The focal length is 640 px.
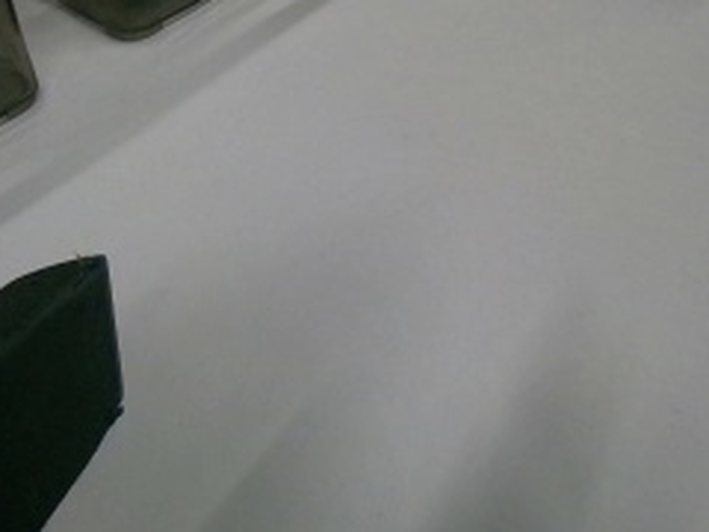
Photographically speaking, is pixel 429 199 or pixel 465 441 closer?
pixel 465 441

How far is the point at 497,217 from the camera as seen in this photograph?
0.177 meters

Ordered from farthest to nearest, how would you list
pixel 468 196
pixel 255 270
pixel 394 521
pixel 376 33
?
pixel 376 33 > pixel 468 196 > pixel 255 270 > pixel 394 521

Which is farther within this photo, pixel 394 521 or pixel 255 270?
pixel 255 270

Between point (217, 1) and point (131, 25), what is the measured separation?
0.036 meters

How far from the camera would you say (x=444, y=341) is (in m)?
0.152

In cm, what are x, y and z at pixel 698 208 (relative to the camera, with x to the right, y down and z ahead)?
(10.2, -1.7, 18.6)

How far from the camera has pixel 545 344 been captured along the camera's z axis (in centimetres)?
15.4

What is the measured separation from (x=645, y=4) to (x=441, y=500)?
223 mm

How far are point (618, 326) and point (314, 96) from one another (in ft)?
0.369

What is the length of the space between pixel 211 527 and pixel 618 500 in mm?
82

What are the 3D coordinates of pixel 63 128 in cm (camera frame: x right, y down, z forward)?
(-8.3, -3.9, 18.3)

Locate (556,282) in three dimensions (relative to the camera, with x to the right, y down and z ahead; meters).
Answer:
(0.053, 0.004, 0.165)

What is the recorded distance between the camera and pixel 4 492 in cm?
6.8

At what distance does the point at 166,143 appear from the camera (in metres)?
0.183

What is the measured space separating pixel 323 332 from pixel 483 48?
0.130 meters

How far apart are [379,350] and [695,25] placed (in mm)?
201

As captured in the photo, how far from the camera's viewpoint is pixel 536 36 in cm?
23.3

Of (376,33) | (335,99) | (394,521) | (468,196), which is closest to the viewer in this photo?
(394,521)

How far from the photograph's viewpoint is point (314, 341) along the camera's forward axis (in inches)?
5.88

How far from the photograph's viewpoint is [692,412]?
0.146 metres

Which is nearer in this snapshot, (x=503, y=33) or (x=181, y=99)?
(x=181, y=99)

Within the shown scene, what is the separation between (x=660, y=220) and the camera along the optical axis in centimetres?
18.2
